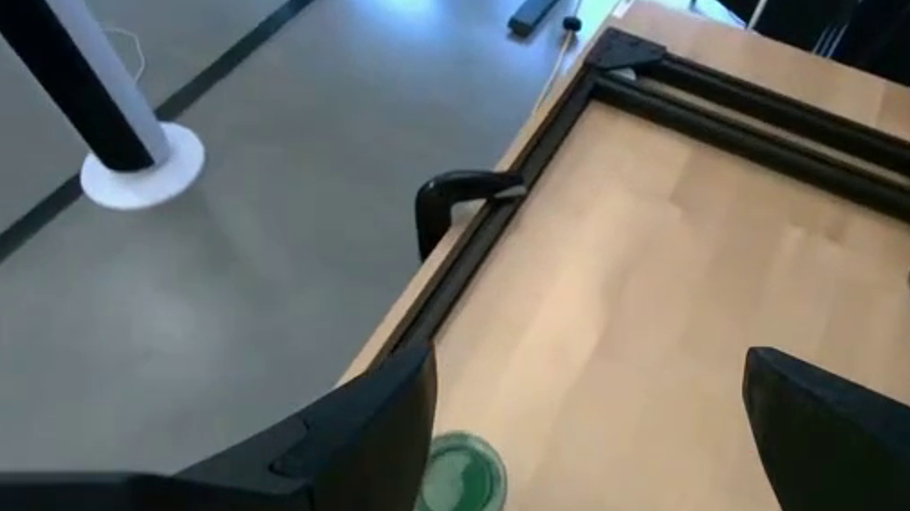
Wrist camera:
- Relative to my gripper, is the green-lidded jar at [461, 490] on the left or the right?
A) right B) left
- B) left
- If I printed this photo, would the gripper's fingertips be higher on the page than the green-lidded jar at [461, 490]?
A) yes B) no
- A) yes
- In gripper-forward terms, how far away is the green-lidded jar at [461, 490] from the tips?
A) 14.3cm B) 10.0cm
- B) 10.0cm
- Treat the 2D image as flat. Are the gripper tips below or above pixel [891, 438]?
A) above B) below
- A) above
